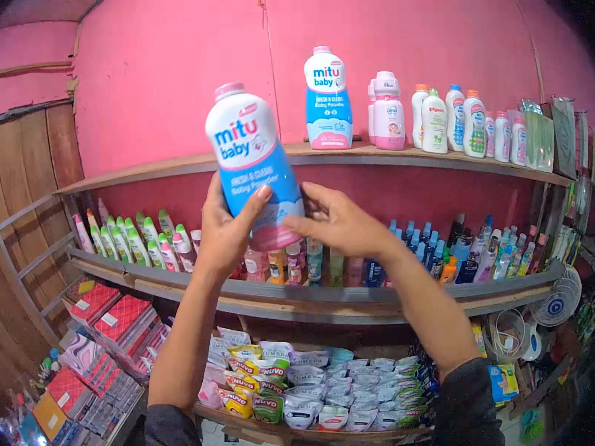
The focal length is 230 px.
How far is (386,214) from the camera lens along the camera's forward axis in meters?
0.664

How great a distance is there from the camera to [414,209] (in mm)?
642

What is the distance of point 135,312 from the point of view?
2.282 feet

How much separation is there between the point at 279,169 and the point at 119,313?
3.030ft

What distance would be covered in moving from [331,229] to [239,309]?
40.3 centimetres

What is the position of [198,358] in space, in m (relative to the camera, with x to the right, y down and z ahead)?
(-0.133, 0.188, 0.252)

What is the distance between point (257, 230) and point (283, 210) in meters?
0.044

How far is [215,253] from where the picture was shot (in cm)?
23.8

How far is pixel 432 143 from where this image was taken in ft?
1.275

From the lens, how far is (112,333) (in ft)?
1.895

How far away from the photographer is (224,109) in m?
0.228

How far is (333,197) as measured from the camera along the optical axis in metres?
0.279

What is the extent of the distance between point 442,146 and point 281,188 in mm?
367

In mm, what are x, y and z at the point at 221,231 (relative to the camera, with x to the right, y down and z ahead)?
(-85, 10, 244)

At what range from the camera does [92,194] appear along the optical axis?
2.641 ft

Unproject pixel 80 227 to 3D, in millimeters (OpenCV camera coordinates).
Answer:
(-1040, 23, 724)
